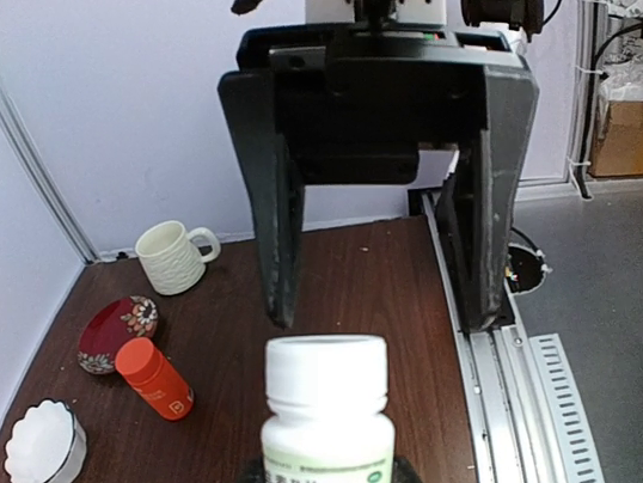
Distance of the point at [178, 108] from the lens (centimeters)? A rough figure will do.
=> Roughly 62 cm.
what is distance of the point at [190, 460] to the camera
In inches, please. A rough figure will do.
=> The point at [190, 460] sits about 16 in away.
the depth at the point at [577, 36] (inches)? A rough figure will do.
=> 19 in or so.
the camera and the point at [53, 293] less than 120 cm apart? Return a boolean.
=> true
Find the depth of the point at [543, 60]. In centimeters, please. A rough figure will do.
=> That's 53 cm.
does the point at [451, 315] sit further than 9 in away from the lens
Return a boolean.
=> true
